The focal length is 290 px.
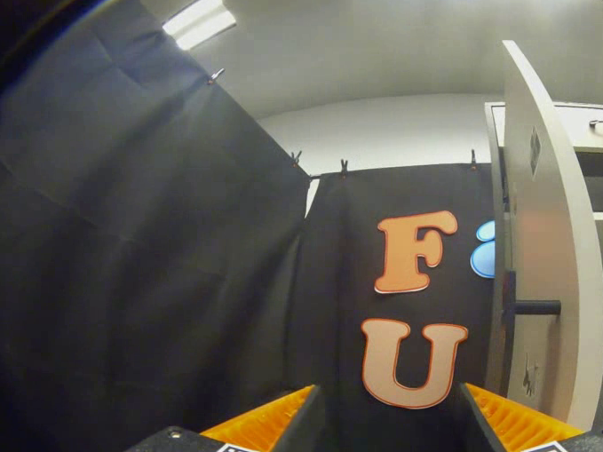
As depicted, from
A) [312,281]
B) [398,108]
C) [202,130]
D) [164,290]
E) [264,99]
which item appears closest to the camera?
[164,290]

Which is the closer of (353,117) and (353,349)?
(353,349)

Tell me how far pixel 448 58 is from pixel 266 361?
230.1cm

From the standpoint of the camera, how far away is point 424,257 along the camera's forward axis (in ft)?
2.567

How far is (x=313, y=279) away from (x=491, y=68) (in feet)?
6.768

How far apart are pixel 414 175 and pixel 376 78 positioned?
1573 millimetres

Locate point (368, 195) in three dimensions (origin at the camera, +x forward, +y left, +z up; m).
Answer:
(1.027, -0.246, 0.129)

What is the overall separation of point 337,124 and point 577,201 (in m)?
2.251

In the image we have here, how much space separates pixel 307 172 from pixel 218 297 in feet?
2.742

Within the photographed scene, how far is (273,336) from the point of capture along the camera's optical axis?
2.597 ft

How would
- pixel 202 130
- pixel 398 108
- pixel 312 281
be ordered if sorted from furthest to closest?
pixel 398 108, pixel 312 281, pixel 202 130

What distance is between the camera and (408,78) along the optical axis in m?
1.892

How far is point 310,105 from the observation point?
2.545 metres

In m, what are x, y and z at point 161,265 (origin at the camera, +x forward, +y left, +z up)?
(0.592, 0.330, -0.088)

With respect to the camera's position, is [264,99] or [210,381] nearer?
[210,381]

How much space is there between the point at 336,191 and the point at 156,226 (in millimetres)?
715

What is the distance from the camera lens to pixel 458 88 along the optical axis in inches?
69.99

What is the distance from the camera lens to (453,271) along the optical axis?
0.712 m

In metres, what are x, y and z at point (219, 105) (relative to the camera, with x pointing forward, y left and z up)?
(0.795, 0.284, 0.419)

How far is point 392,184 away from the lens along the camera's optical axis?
998 mm

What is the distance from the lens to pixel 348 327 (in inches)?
31.76

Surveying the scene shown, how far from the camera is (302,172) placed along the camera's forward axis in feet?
3.875

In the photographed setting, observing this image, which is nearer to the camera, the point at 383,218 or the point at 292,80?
the point at 383,218
